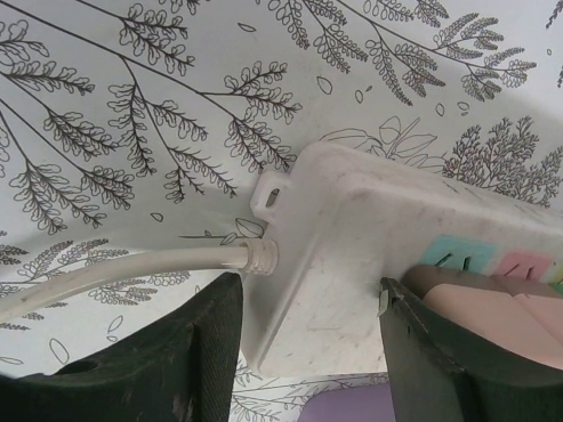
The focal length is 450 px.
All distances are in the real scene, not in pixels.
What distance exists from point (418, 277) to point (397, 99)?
5.9cm

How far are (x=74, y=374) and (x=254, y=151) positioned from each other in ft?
0.283

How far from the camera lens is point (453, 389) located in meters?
0.064

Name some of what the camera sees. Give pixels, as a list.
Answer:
- pale cable (94,284)

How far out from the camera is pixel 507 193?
19.6 cm

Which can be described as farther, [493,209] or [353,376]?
[353,376]

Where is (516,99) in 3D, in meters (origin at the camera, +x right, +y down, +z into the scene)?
(0.091, -0.043, 0.168)

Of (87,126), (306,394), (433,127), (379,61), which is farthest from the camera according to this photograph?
(306,394)

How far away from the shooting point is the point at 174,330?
96 mm

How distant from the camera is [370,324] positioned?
15.2 cm

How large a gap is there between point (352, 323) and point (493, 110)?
97 mm

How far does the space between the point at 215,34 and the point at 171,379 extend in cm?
8.5

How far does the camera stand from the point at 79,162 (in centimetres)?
12.1

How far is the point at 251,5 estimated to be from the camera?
11.7 cm

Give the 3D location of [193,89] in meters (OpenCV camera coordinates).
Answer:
(-0.023, -0.033, 0.123)

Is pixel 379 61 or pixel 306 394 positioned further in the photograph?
pixel 306 394

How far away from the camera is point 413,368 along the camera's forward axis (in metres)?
0.091

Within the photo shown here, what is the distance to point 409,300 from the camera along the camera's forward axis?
11.3 centimetres
